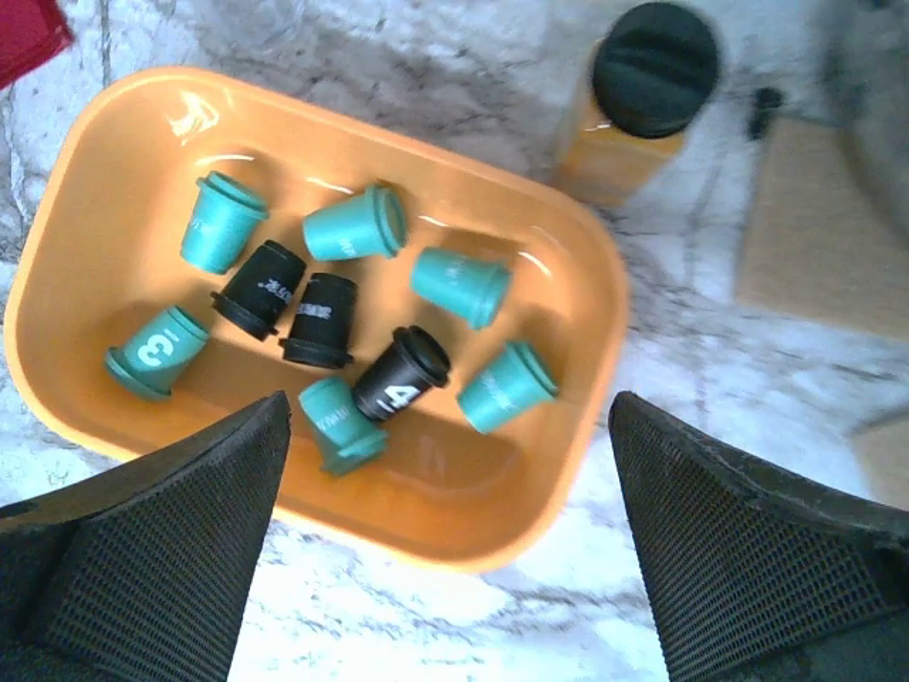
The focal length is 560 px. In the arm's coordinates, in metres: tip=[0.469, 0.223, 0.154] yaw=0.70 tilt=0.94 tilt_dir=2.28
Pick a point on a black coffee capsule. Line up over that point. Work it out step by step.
Black coffee capsule: pixel (415, 365)
Spot straight below the gripper: (451, 396)
Error right in the image ≈ -0.016 m
Error up in the image ≈ 0.015 m
Image right, in the arm's axes = (cos(yaw), sin(yaw)) = (cos(0.70), sin(0.70)) = (0.765, 0.644)
Image up, in the arm's axes = (-sin(yaw), cos(yaw)) = (-0.644, 0.765)
Move = error right × image right + error up × image up = -0.016 × (0.765, 0.644) + 0.015 × (-0.644, 0.765) = (-0.022, 0.001) m
New position = tip + move = (0.469, 0.223) + (-0.022, 0.001) = (0.447, 0.224) m
Distance to move = √((-0.022)² + 0.001²) = 0.022 m
Lined up to begin with (within 0.02 m)? 0.022 ≥ 0.02, so no
